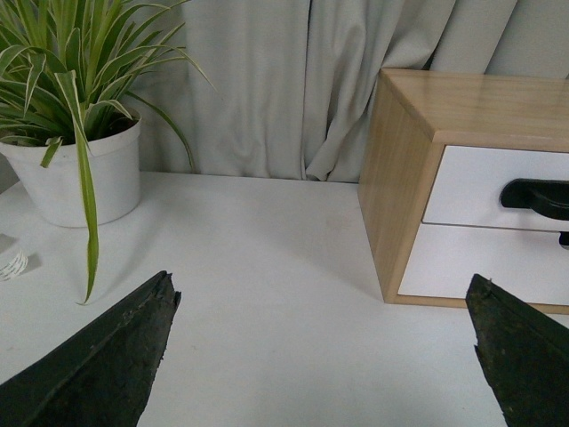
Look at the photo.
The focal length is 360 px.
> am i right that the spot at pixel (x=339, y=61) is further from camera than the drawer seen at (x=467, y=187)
yes
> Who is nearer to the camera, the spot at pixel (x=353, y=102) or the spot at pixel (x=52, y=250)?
the spot at pixel (x=52, y=250)
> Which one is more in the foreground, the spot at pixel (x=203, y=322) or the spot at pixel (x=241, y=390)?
the spot at pixel (x=241, y=390)
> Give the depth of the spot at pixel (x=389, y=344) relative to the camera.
36.3 cm
